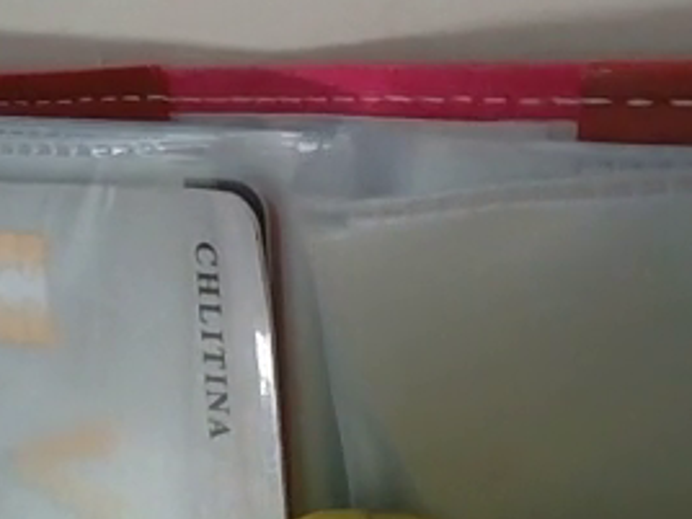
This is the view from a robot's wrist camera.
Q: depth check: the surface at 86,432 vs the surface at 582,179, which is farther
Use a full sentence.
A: Seen from the camera, of the surface at 86,432 and the surface at 582,179 the further one is the surface at 86,432.
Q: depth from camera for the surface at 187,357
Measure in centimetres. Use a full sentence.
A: In this image, the depth of the surface at 187,357 is roughly 9.2 cm.
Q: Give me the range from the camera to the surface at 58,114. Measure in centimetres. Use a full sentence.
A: The range from the camera to the surface at 58,114 is 10.5 cm.
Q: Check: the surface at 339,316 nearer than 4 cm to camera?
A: no
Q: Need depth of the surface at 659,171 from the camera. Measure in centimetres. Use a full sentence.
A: Looking through the camera, the surface at 659,171 is about 7.5 cm away.
